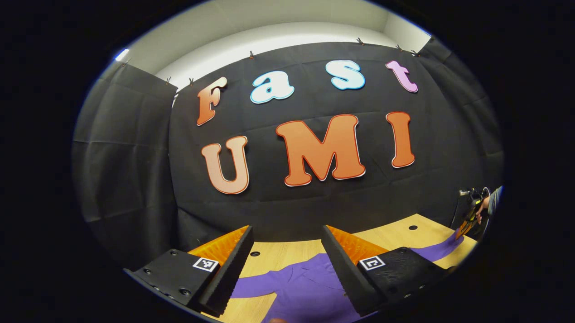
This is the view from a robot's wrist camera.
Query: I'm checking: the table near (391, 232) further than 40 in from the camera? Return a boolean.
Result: False
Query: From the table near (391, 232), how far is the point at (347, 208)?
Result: 13.2 in
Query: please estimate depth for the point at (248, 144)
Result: 27.3 in
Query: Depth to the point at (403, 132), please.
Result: 21.4 in
